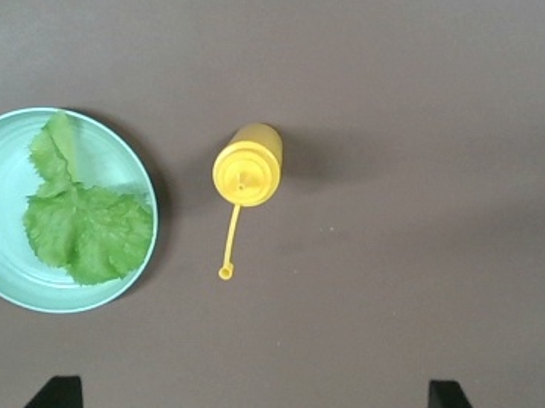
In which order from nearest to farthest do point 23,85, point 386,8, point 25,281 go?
point 386,8 → point 23,85 → point 25,281

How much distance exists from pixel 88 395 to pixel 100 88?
32.0 centimetres

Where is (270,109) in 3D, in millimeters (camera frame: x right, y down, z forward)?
(-1, -89, 548)

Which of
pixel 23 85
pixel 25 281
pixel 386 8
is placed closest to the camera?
pixel 386 8

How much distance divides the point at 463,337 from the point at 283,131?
27.9 cm

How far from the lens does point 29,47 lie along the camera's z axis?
1.791 ft

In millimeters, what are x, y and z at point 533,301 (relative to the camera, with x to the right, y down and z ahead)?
(263, 97, 582)

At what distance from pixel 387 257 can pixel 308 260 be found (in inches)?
3.06

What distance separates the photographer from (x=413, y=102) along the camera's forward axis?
53.9 cm

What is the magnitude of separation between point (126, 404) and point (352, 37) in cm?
44.0

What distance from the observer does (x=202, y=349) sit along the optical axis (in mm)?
613

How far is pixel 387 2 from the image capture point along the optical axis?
51.8 cm

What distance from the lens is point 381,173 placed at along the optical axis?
55.7cm

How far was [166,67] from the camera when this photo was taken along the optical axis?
0.54 metres

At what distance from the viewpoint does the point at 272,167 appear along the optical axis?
1.381ft

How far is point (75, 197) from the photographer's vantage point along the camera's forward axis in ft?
1.84

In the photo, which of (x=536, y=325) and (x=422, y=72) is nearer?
(x=422, y=72)

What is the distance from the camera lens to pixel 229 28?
20.93 inches

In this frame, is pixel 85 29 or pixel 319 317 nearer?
pixel 85 29

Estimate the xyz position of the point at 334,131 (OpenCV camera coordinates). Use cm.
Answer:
(5.9, -6.9, 55.0)

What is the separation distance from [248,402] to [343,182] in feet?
0.84

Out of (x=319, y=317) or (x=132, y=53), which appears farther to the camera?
(x=319, y=317)

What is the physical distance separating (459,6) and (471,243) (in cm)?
22.5
